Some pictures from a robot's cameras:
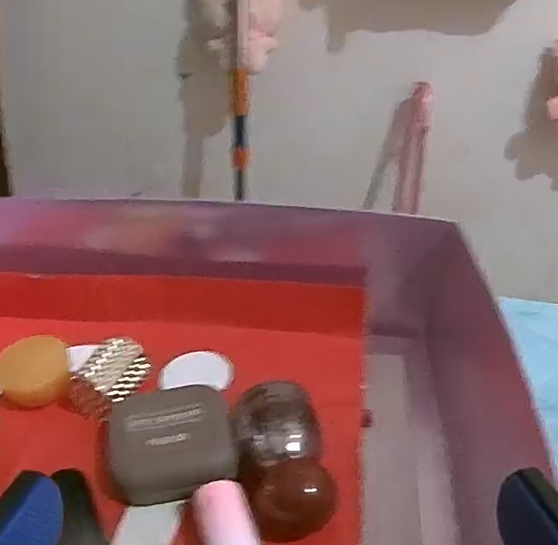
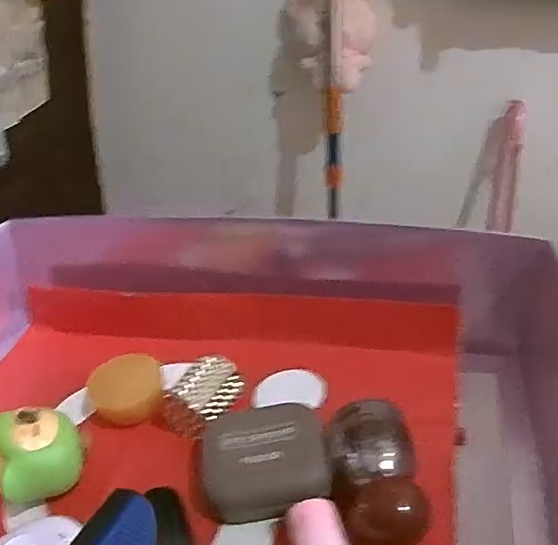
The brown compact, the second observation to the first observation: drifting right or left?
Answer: left
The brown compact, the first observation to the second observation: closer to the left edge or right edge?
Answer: right edge
